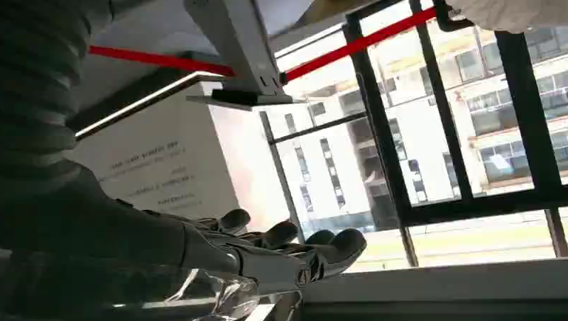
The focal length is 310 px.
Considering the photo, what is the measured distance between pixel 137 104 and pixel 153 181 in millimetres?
870

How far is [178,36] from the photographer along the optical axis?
2677mm

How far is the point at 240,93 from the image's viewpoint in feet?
3.866

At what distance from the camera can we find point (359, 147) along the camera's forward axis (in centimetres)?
330.6

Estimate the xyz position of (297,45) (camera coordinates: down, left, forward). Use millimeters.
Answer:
(-1242, -149, 3315)

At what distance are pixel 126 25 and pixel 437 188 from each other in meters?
3.021

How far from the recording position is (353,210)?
3.411 meters

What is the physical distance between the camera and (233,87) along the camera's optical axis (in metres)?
1.231

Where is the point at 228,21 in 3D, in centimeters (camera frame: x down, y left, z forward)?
(-54.2, 21.4, 119.2)

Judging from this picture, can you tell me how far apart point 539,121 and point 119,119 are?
408.7 cm

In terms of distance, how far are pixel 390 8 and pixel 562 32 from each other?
1383mm

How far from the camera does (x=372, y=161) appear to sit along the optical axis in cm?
326.3

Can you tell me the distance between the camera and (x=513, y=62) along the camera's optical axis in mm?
2468

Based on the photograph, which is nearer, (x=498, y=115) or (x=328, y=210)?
(x=498, y=115)

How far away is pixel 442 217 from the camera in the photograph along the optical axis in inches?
112.23

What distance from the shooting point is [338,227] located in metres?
3.512

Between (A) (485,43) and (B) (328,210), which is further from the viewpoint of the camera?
(B) (328,210)

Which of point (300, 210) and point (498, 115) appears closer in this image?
point (498, 115)

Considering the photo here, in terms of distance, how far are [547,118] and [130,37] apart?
3.415 m

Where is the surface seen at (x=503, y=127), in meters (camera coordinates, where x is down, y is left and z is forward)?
(-0.290, -1.907, 2.656)

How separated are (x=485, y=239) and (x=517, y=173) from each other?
642 millimetres
